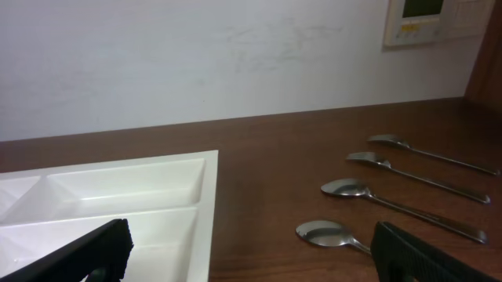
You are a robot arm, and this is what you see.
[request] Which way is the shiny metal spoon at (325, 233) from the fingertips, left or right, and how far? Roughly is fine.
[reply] right by 0.09 meters
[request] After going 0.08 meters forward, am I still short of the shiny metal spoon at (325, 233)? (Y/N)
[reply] Y
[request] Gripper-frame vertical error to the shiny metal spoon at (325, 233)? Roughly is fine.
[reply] down by 0.16 meters
